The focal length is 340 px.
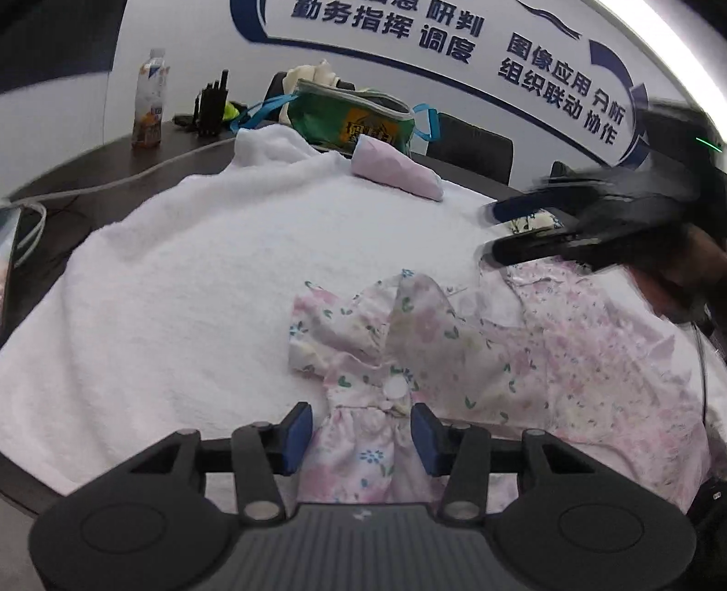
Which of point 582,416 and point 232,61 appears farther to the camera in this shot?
point 232,61

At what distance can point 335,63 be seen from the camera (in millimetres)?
2130

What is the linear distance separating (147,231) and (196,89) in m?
2.656

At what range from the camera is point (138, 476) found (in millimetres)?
57

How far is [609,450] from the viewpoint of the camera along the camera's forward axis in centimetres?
19.0

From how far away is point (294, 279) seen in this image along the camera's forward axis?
10.53 inches

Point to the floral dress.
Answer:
[455, 361]

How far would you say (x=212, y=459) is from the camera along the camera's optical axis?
0.274 ft

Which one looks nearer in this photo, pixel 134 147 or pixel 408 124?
pixel 134 147

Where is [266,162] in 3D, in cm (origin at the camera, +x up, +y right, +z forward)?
(18.8, -13.4, 44.2)

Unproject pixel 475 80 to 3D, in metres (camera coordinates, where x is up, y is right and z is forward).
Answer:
(1.723, 0.867, 2.215)

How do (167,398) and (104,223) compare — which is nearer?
(167,398)

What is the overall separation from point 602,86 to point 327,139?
3067 millimetres

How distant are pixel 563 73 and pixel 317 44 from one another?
201.7cm

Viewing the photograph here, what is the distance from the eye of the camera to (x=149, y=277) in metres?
0.219

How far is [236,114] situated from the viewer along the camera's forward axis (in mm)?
770

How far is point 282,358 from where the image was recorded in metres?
0.195

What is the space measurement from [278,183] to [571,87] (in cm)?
309.6
